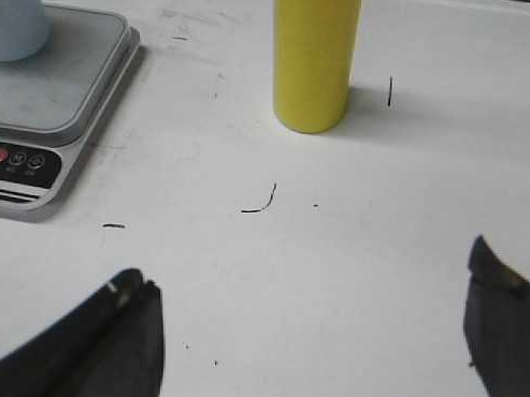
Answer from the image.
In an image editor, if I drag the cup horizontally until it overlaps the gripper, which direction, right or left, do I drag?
right
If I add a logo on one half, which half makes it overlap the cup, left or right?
left
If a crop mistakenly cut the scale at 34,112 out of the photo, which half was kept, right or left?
right
